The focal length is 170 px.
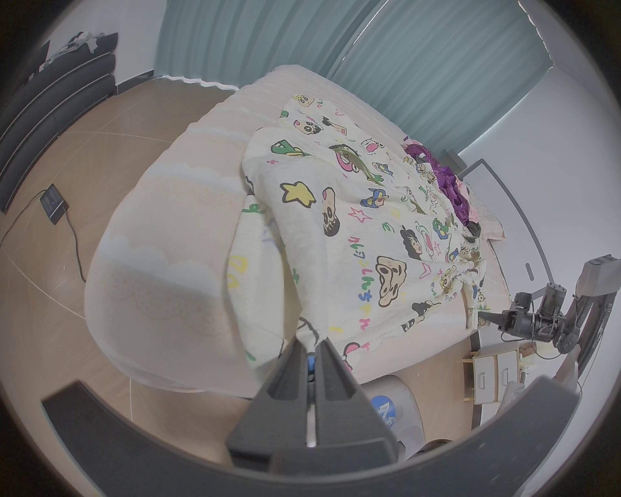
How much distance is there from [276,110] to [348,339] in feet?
1.049

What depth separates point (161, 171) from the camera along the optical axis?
0.331ft

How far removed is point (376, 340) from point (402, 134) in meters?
1.325

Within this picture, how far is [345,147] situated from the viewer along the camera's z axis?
204 mm

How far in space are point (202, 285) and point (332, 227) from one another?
3.97 inches

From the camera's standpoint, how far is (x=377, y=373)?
0.401ft

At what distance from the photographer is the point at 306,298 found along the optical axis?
8.7 centimetres

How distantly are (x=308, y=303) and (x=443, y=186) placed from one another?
635 millimetres

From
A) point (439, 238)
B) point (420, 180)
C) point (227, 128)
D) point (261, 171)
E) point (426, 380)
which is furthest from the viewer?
point (426, 380)

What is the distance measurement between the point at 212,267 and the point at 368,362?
0.415 ft

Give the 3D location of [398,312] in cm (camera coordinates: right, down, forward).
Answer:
(7.3, 5.2, 12.2)

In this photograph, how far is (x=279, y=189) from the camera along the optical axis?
0.319ft

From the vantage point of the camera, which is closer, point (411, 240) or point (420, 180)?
point (411, 240)

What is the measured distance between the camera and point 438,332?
6.03 inches

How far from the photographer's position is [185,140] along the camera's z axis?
127mm

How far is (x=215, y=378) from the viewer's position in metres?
0.070

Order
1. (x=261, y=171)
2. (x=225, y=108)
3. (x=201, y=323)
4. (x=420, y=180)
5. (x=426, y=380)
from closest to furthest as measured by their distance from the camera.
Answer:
(x=201, y=323), (x=261, y=171), (x=225, y=108), (x=420, y=180), (x=426, y=380)

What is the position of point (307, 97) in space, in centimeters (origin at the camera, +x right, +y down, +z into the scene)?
(-0.4, -33.1, 29.1)

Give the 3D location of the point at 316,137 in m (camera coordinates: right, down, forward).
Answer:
(0.009, -0.161, 0.216)

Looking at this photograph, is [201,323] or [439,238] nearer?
[201,323]

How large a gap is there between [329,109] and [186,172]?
330mm

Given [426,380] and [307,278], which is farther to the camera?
[426,380]

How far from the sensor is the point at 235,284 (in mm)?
85
